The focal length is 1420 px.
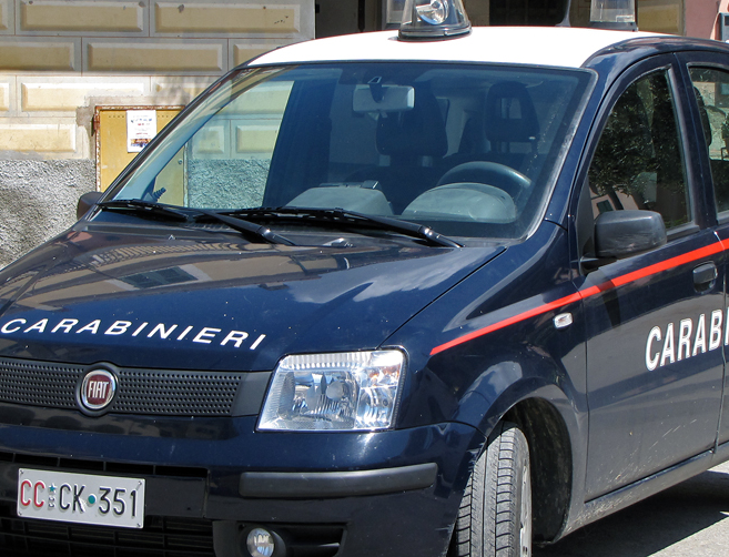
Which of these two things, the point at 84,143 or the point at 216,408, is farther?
the point at 84,143

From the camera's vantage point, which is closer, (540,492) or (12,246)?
(540,492)

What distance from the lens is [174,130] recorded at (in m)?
5.12

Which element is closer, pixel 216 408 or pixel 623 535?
pixel 216 408

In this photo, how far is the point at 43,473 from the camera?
3.62 metres

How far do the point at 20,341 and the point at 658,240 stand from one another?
1.89 meters

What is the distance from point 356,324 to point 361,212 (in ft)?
2.72

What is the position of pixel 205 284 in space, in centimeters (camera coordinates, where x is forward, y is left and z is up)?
(383, 43, -2)

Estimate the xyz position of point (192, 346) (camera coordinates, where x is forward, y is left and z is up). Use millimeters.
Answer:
(3559, 430, -171)

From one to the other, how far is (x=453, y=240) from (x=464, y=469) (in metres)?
0.76

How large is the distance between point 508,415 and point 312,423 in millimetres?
680

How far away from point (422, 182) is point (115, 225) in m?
1.00

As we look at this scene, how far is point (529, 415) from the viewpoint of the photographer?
410 cm

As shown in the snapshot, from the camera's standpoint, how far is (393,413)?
11.5 ft

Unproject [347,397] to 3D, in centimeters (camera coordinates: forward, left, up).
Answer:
(351, 4, -29)

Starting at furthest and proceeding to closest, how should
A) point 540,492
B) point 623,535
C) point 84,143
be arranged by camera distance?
point 84,143
point 623,535
point 540,492

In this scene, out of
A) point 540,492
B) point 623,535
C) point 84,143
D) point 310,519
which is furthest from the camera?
point 84,143

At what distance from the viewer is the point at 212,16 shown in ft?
43.0

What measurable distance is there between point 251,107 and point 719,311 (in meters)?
1.79

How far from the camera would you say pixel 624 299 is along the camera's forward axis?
4.35 meters

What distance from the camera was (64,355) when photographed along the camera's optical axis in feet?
12.0

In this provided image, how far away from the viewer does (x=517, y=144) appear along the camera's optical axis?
4414 mm

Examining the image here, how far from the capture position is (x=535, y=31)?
16.3 feet
